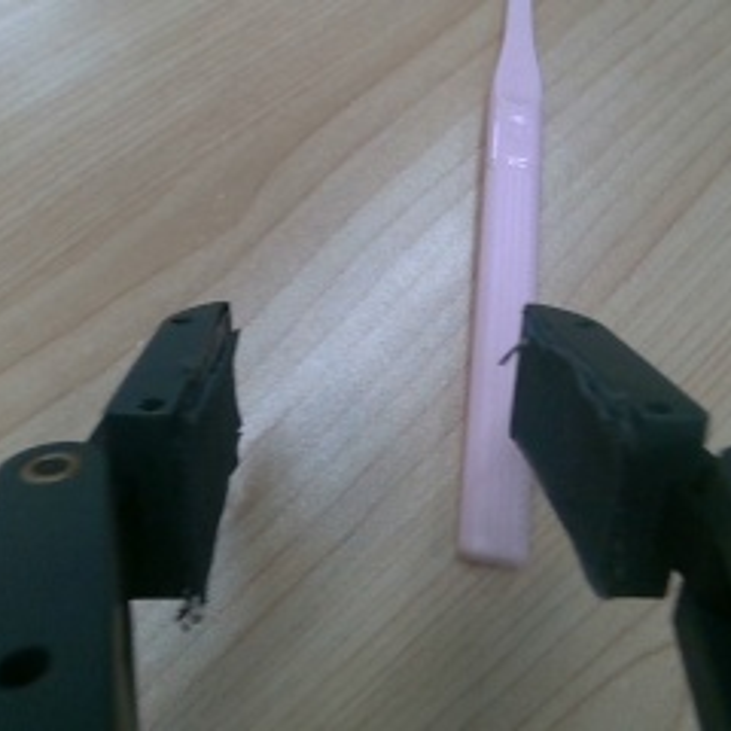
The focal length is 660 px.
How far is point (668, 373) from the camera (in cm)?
13.6
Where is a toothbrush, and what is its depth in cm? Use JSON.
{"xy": [494, 476], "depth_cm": 12.9}
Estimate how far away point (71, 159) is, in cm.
15.6
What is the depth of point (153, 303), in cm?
14.3
